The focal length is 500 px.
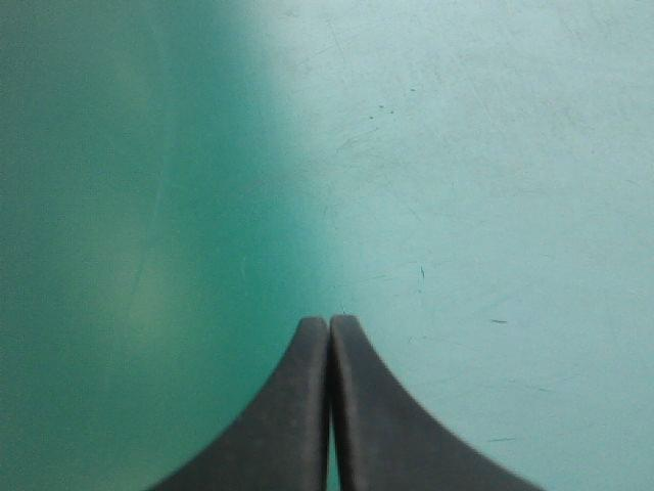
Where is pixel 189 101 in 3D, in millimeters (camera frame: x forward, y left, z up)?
(432, 114, 101)

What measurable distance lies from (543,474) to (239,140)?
29.6cm

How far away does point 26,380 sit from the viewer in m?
0.311

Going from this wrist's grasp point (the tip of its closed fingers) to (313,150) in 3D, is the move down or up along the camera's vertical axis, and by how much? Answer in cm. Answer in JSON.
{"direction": "up", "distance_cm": 8.4}

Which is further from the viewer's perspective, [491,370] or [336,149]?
[336,149]

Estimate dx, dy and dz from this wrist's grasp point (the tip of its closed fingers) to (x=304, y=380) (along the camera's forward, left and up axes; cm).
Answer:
(-3.3, 0.5, 0.4)

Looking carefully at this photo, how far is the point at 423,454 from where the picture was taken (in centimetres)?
6.5

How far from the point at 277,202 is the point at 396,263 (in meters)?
0.098

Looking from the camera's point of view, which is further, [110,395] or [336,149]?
[336,149]

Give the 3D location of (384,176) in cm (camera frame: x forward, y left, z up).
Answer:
(36.1, -4.4, 3.1)

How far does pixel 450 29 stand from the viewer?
1.444 ft

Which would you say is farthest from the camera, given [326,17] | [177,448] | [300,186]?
[326,17]

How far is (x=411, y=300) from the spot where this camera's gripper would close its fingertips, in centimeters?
19.4

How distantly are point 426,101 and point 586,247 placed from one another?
0.524ft

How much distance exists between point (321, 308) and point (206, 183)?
137 millimetres

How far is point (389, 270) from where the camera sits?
0.319 m

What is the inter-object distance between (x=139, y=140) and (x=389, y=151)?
0.666 feet

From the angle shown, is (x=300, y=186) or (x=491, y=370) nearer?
(x=491, y=370)

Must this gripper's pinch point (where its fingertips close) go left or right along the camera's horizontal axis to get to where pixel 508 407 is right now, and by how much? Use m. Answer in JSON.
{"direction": "right", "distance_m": 0.095}

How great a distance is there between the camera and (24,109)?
1.489ft

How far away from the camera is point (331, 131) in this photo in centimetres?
39.2

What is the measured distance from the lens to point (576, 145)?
354mm

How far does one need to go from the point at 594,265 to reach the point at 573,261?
0.037 feet

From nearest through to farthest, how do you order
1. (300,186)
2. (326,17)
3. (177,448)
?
(177,448) < (300,186) < (326,17)

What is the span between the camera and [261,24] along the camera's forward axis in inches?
18.89

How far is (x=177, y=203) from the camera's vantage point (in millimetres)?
372

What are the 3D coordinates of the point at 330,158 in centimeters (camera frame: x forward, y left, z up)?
(37.7, -0.6, 4.7)
